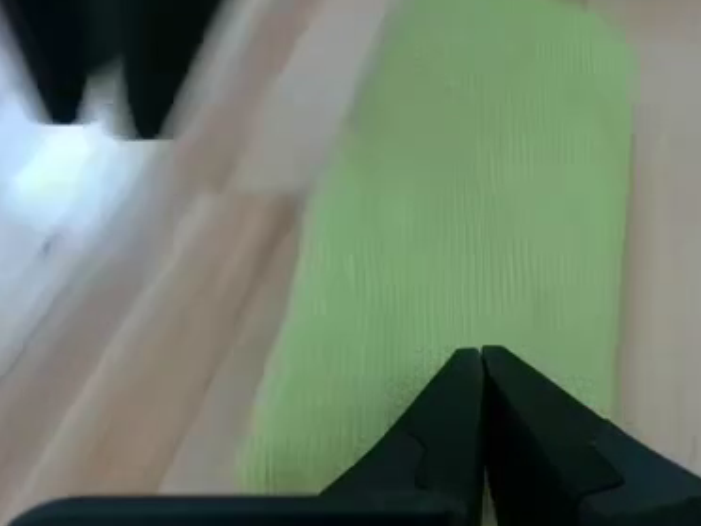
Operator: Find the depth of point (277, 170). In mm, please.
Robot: Roughly 238 millimeters from the viewpoint.
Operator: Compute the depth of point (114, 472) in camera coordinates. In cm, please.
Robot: Its depth is about 17.4 centimeters.
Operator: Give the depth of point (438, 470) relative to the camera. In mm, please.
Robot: It's roughly 62 millimeters from the lens.
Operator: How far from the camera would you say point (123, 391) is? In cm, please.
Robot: Roughly 19.2 centimeters from the viewpoint.
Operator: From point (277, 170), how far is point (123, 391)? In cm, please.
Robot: Looks like 9.6 centimeters.
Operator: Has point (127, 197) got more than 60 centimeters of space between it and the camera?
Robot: No
